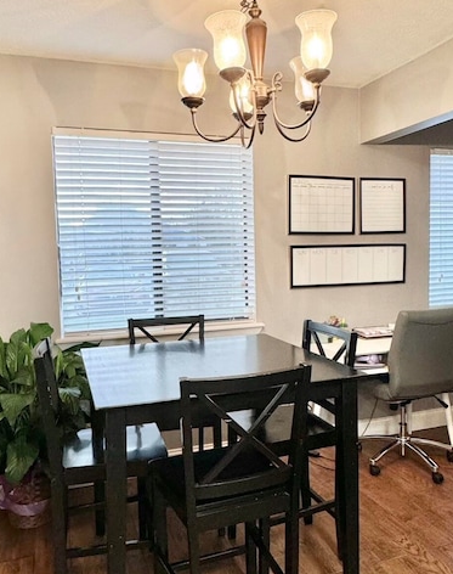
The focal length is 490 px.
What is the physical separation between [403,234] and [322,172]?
2.61ft

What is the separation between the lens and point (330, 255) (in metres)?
3.42

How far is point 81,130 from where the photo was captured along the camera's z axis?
9.32 ft

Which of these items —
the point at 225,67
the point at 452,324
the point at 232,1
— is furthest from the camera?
the point at 452,324

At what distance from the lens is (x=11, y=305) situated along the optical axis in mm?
2819

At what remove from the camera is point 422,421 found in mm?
3715

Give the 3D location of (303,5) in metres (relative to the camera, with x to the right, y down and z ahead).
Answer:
(0.35, -1.30, 2.17)

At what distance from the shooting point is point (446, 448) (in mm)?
3232

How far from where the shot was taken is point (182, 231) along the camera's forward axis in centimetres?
314

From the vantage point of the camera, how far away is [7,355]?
2.50 m

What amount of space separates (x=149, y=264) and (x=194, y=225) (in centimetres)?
39

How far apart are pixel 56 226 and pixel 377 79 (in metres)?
2.30

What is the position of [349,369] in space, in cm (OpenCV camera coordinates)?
(51, 34, 204)

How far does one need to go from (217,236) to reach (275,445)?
167 cm

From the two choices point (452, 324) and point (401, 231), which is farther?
point (401, 231)

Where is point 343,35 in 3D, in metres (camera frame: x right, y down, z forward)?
(0.63, -1.35, 2.53)

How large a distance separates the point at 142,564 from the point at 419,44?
301 cm

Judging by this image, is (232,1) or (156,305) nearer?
(232,1)

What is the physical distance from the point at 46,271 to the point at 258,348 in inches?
53.1

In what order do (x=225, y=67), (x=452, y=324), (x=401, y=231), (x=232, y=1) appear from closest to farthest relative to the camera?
(x=225, y=67), (x=232, y=1), (x=452, y=324), (x=401, y=231)

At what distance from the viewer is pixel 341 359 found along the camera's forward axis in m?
2.95

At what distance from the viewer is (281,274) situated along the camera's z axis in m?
3.35

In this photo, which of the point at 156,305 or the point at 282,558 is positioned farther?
the point at 156,305
